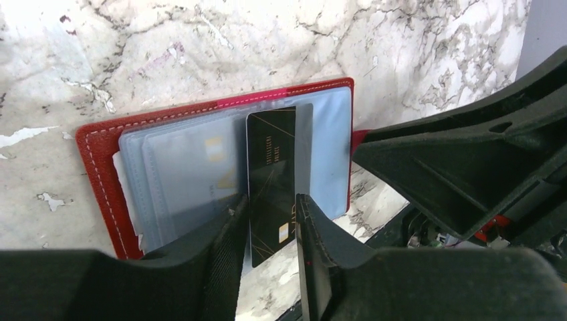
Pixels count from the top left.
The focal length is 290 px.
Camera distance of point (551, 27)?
Roughly 17.7 inches.
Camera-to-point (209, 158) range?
I'd estimate 5.2 inches.
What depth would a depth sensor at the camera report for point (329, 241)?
It's roughly 3.3 inches from the lens.
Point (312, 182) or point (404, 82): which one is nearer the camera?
Point (312, 182) is closest.
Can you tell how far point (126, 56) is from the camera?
Maybe 4.4 inches.
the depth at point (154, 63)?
Estimated at 4.6 inches.
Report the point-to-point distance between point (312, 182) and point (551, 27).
approx 20.8 inches
